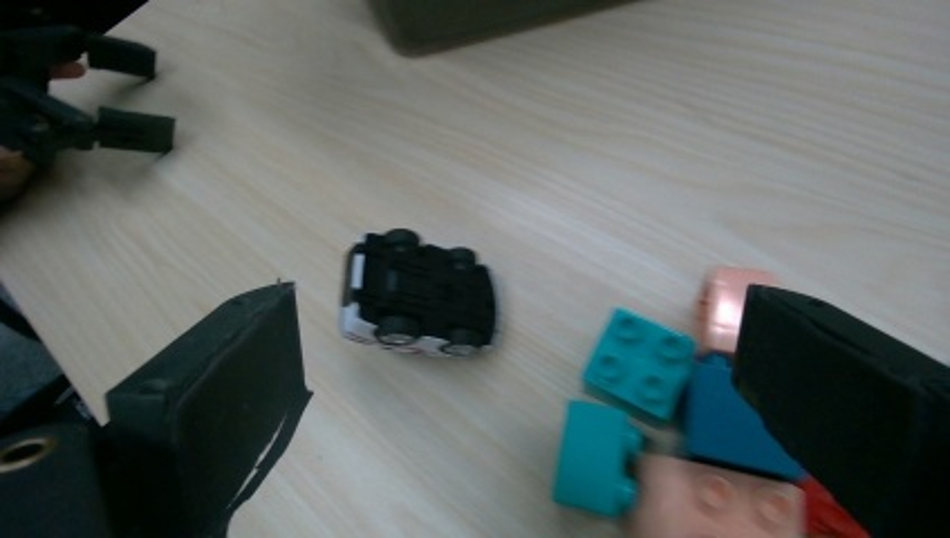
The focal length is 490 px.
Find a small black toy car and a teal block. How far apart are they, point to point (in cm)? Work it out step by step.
Small black toy car: pixel (417, 288), depth ≈ 19.2 cm
Teal block: pixel (601, 442), depth ≈ 15.3 cm
Offset in the image plane ≈ 7.8 cm
Depth offset = 19.2 - 15.3 = 3.9 cm
Total distance = √(offset in the image plane² + depth offset²) = √(7.8² + 3.9²) = 8.7 cm
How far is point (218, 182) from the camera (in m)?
0.30
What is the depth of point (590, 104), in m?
0.27
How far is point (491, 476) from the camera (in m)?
0.18
